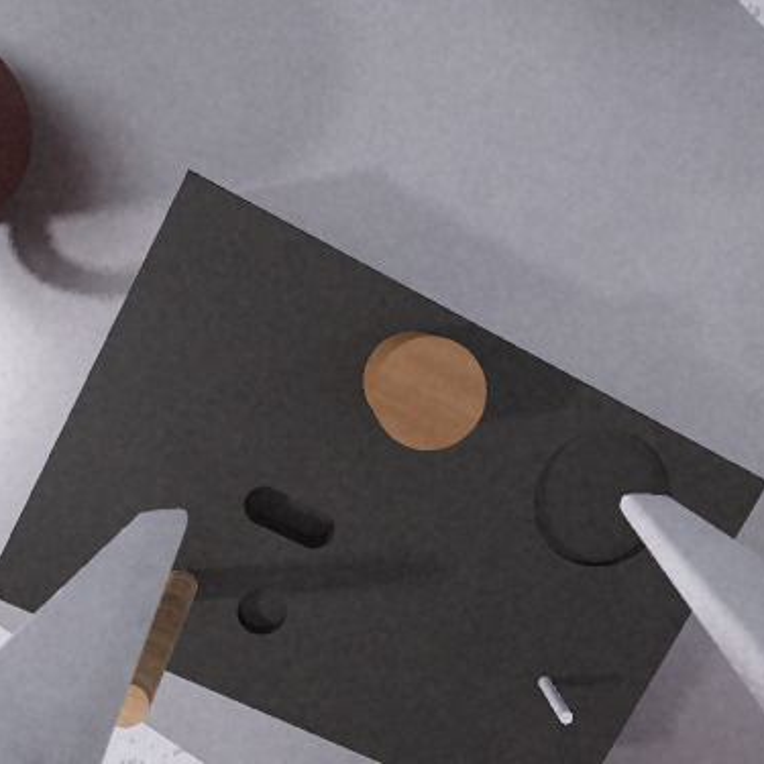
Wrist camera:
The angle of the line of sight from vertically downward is 10 degrees.
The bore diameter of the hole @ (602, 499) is 5 centimetres.
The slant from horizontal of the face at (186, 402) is 0 degrees.
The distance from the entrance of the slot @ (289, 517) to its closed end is 1 centimetre.
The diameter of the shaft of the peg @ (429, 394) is 3 centimetres.
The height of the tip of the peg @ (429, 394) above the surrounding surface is 3 centimetres.
